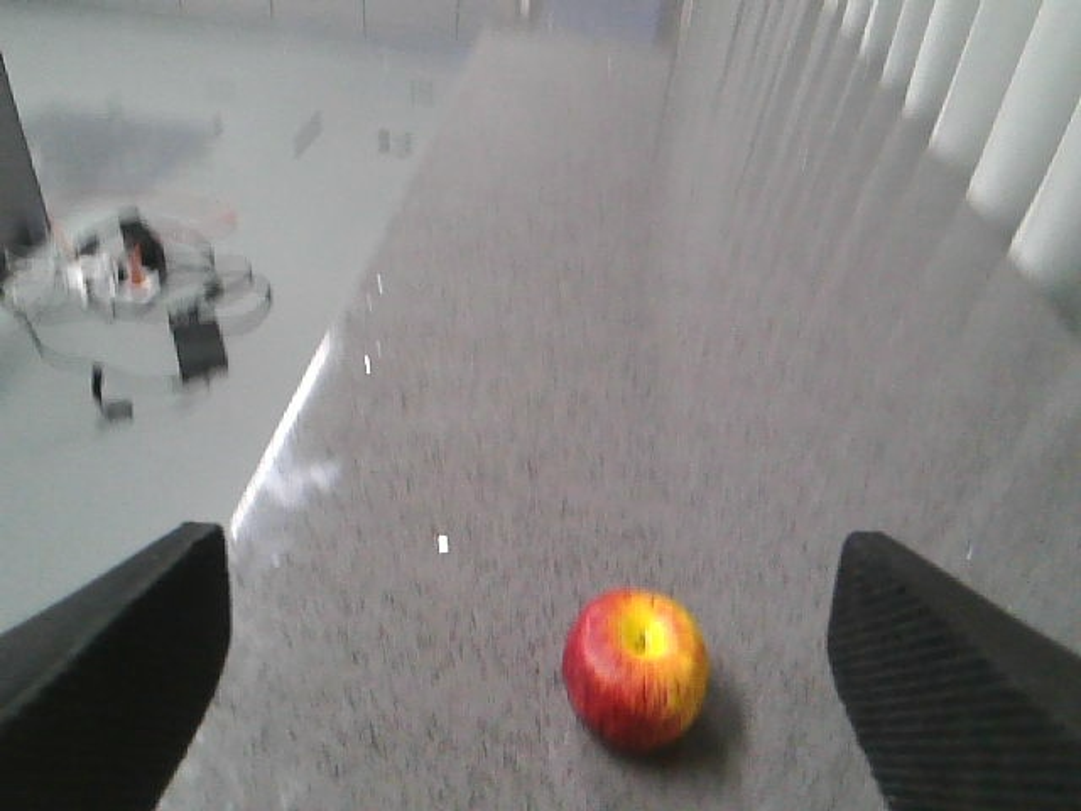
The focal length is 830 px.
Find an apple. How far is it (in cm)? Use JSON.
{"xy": [635, 659], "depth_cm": 39.4}
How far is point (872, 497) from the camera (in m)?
0.584
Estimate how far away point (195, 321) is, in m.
2.039
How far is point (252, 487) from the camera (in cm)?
53.7
